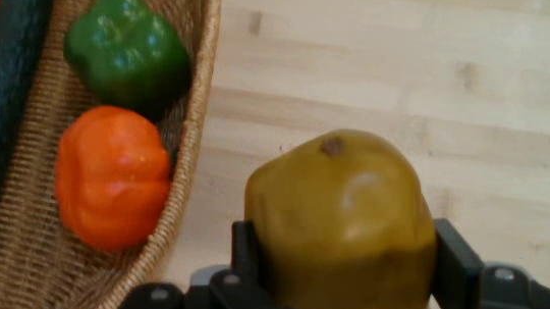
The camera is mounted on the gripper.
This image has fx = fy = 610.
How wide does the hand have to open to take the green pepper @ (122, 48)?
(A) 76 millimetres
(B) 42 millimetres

(A) 76 millimetres

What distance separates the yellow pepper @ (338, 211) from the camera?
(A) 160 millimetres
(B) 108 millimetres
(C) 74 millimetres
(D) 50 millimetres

(A) 160 millimetres

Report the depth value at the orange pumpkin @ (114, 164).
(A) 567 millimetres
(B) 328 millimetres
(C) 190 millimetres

(B) 328 millimetres

